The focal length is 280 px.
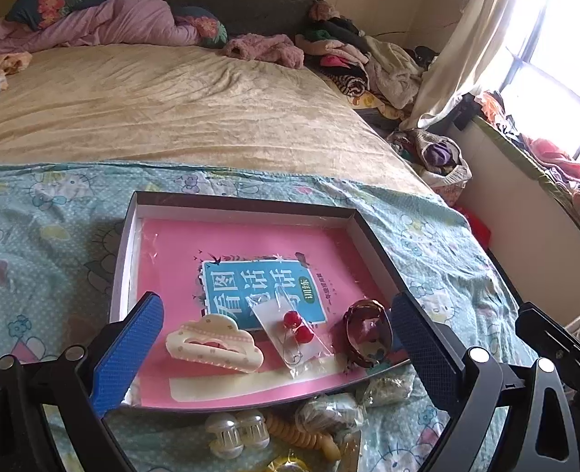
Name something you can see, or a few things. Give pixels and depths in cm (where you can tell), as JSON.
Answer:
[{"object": "bangle", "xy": [367, 332]}, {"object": "shallow box", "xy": [126, 256], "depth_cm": 23.3}, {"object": "cloud clip", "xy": [214, 341], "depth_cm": 20.4}, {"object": "patterned sheet", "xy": [2, 247]}]

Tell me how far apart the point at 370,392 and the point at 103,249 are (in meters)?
0.298

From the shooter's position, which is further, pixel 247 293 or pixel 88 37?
pixel 88 37

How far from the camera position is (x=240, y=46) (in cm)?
106.3

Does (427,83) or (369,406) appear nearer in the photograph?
(369,406)

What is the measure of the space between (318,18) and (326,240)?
1839mm

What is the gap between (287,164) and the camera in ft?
1.672

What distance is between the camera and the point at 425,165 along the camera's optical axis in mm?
1413

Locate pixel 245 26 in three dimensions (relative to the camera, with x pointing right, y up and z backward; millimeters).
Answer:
(-278, 1362, -1449)

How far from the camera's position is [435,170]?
4.591ft

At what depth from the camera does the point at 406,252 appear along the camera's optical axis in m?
0.427

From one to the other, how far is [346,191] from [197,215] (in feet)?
0.947

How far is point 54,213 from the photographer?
24.2 centimetres

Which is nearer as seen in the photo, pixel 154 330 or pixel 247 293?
pixel 154 330

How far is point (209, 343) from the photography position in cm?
20.1

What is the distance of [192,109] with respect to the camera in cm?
55.2

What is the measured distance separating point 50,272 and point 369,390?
0.325 meters

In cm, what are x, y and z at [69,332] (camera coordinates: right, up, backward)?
(-18.7, -8.7, -17.6)
